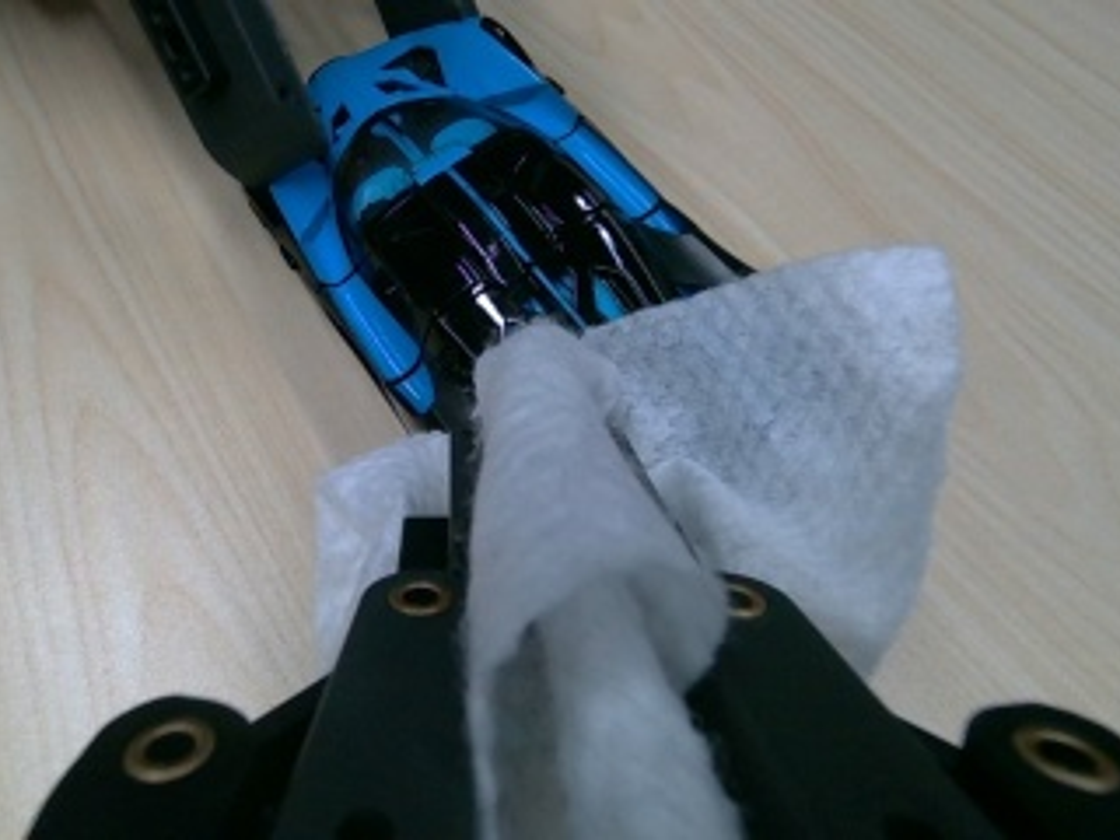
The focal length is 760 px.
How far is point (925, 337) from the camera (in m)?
0.094
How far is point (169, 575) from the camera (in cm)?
13.8
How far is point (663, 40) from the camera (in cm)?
23.1
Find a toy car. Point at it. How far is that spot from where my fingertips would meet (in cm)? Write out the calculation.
Where the fingertips would meet: at (514, 464), depth ≈ 11.2 cm
Toy car: at (463, 218), depth ≈ 14.6 cm
Ahead = object depth − fingertip depth = 14.6 − 11.2 = 3.4 cm
Right of the fingertips ≈ -0.7 cm
Down from the fingertips ≈ -4.5 cm
Distance = √(ahead² + right² + down²) = √(3.4² + (-0.7)² + (-4.5)²) = 5.7 cm
